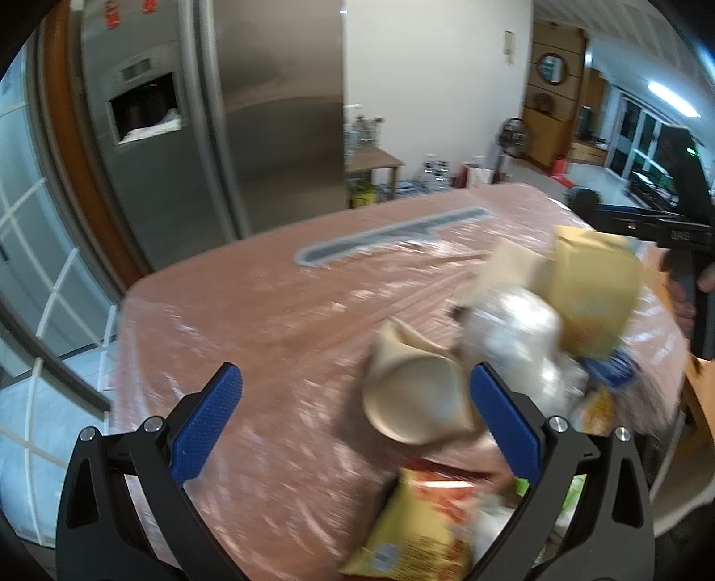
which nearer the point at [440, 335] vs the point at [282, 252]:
the point at [440, 335]
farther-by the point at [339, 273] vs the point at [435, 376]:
12.5 cm
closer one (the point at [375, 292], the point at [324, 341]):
the point at [324, 341]
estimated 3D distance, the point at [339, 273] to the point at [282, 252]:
7.0 cm
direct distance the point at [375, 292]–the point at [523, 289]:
12.9 cm
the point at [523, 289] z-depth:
14.7 cm
